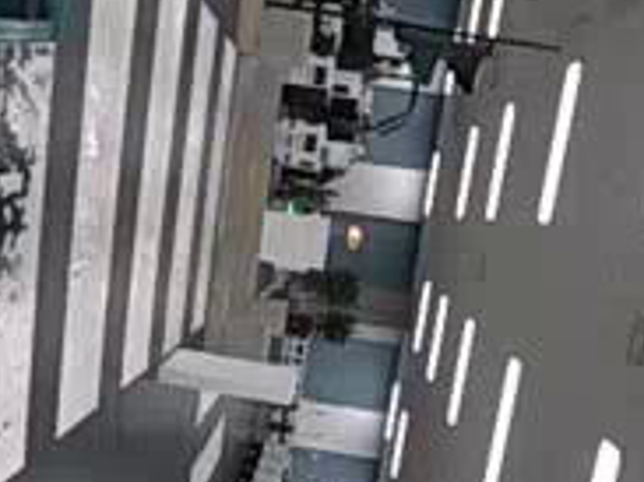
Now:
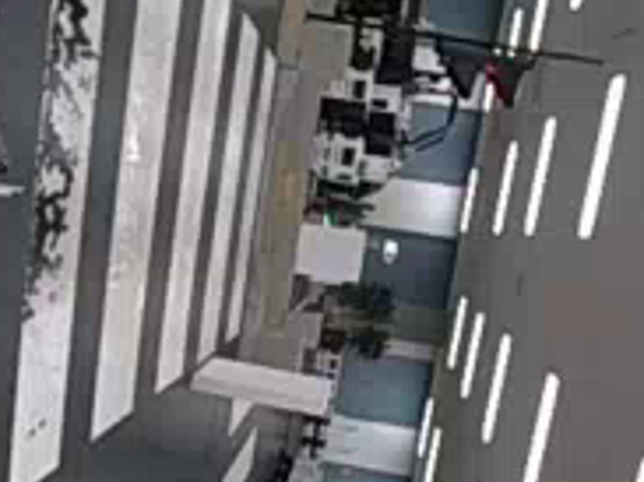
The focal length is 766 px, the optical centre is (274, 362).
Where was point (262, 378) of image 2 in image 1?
[227, 368]
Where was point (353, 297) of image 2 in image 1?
[318, 283]
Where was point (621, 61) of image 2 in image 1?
[577, 48]
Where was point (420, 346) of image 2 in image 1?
[386, 330]
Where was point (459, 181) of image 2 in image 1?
[422, 165]
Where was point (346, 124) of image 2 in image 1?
[308, 111]
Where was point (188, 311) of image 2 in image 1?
[152, 304]
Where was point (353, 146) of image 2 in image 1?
[315, 132]
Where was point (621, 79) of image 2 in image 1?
[577, 65]
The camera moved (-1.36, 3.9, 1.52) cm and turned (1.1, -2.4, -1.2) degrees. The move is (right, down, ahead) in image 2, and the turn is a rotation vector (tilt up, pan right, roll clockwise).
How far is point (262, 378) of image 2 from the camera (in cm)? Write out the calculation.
Match in image 1: (227, 368)
Lens distortion: small
Without the rotation = (227, 368) rotated by (-1.1, 2.4, 1.2) degrees = (259, 382)
Disparity in y = 382 − 378 = 4 px, too small to triangulate
Depth by eye ≈ 529.1 cm
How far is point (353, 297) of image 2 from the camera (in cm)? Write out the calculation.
Match in image 1: (318, 283)
Lens distortion: small
Without the rotation = (318, 283) rotated by (-1.1, 2.4, 1.2) degrees = (352, 299)
Disparity in y = 299 − 297 = 2 px, too small to triangulate
Depth by eye ≈ 1336.5 cm
